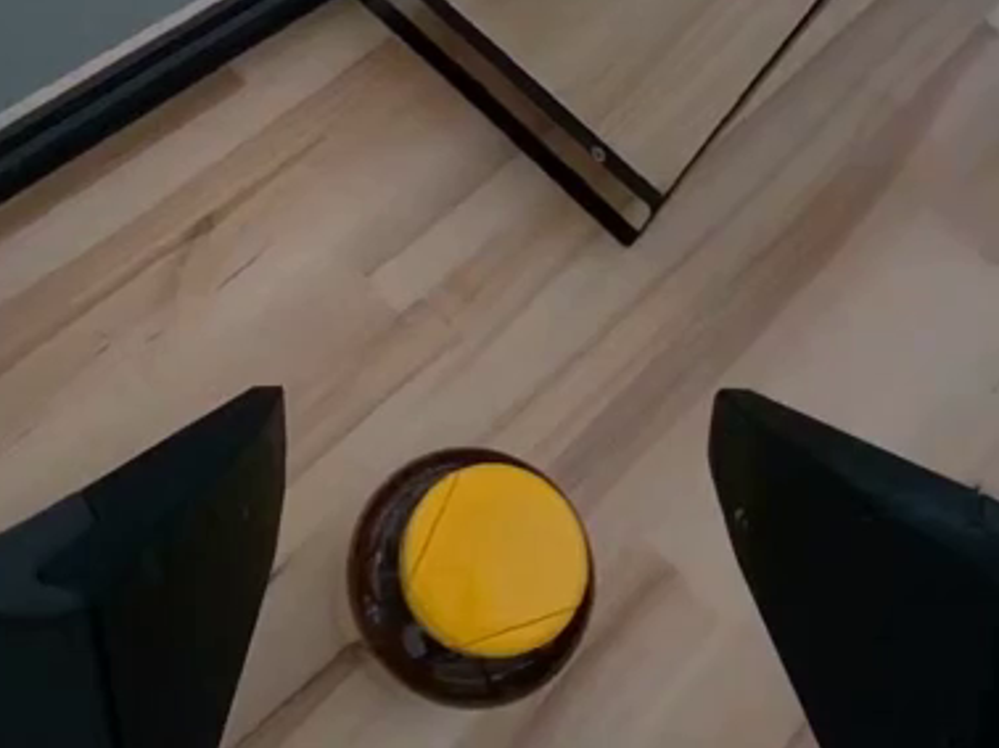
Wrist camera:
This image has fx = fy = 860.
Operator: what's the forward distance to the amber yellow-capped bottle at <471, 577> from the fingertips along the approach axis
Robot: 7.7 cm
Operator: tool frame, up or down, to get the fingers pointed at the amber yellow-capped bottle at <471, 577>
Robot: down
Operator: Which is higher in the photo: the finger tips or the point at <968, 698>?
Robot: the finger tips
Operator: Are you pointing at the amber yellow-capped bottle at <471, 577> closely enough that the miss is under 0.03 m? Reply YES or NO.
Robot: NO
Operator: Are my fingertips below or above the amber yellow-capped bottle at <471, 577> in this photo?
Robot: above
